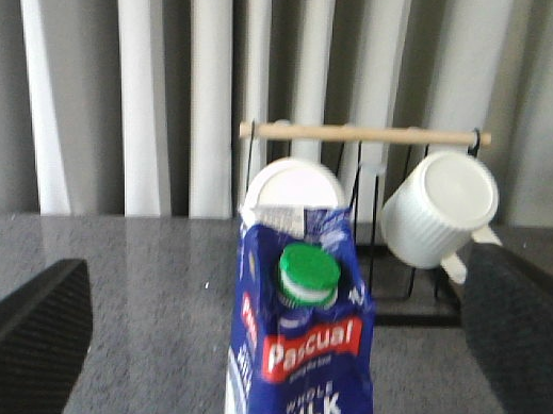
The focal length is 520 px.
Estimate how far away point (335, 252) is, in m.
0.267
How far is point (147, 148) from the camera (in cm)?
65.0
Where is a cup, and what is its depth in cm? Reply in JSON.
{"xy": [446, 199], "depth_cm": 45.1}
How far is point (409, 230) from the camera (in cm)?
47.7
